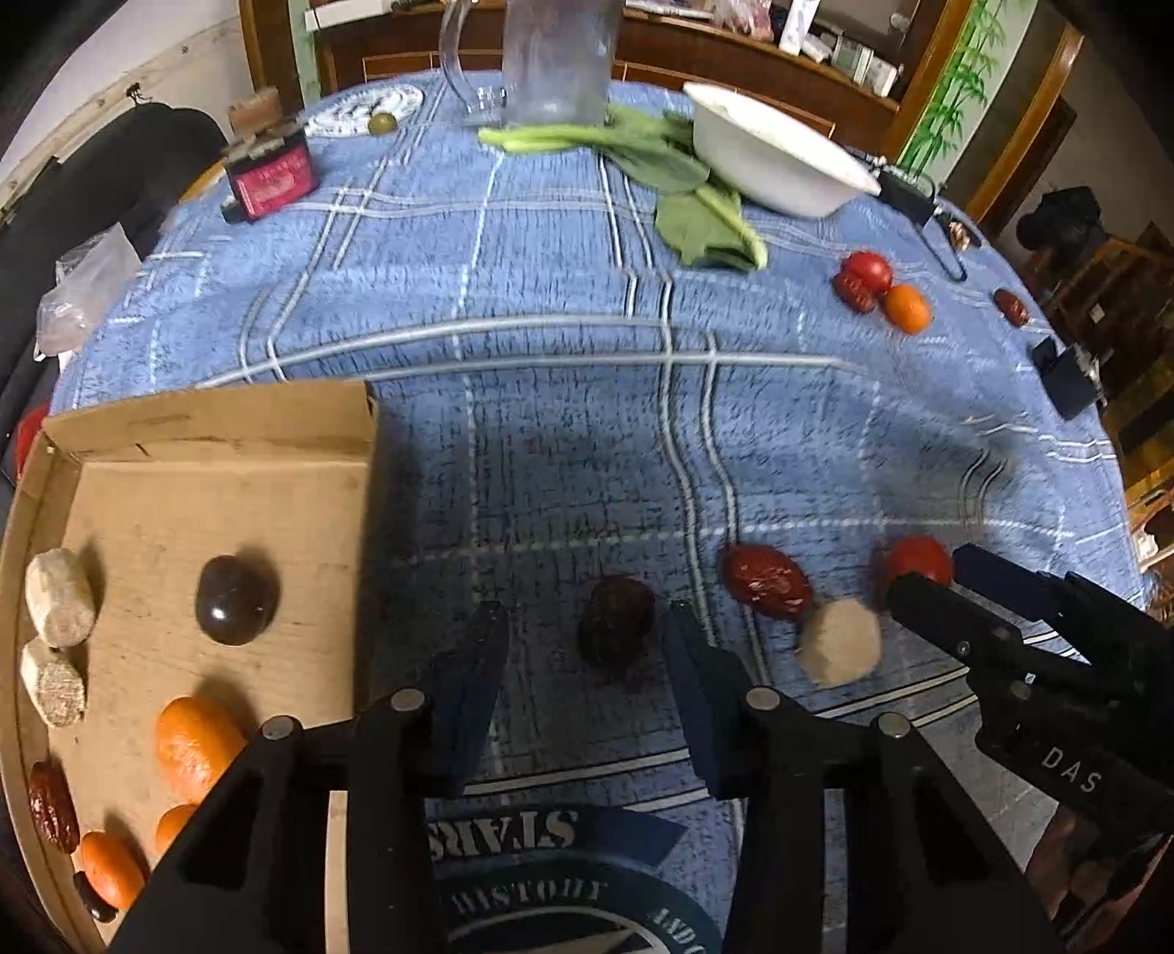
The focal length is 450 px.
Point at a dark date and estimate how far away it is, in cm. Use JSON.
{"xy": [615, 621], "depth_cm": 11.9}
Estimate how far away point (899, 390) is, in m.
0.149
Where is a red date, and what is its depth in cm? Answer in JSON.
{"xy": [765, 580], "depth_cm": 12.6}
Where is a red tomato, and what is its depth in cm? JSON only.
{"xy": [913, 560], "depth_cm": 13.0}
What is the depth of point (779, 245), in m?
0.224
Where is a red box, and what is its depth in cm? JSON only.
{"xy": [271, 180], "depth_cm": 17.2}
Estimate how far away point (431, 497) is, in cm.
13.8
